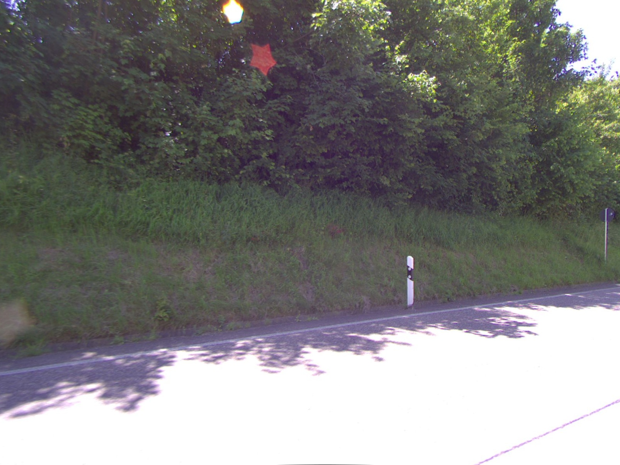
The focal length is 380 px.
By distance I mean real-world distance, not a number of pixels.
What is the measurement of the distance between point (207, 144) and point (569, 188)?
1561 cm

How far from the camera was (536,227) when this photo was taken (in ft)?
50.9

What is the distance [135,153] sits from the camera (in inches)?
386

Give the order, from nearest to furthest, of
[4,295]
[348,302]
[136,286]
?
[4,295], [136,286], [348,302]

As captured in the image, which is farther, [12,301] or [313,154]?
[313,154]

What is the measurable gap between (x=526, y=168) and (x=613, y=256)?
5669 millimetres

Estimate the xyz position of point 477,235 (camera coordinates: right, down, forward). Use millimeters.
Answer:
(5730, 101, 12820)

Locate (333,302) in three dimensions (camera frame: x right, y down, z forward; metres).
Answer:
(0.48, 1.38, 7.80)

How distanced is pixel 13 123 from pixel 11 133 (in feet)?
2.77

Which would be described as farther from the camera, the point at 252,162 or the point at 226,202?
the point at 252,162

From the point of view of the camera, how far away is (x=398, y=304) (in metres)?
8.57

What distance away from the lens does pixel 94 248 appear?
656 centimetres

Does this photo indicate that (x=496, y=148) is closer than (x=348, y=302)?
No

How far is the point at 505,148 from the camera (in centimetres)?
1338

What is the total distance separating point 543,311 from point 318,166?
642 centimetres

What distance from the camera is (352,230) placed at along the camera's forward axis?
1024 centimetres

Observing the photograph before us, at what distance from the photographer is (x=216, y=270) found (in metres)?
7.20

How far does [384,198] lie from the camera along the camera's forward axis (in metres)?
12.0

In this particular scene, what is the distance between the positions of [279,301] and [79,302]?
10.5ft

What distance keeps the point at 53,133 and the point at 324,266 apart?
6276 mm

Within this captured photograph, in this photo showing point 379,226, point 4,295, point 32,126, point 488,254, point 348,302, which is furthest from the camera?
point 488,254

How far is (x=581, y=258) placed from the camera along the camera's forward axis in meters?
15.2

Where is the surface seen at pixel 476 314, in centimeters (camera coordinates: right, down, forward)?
(320, 150, 716)
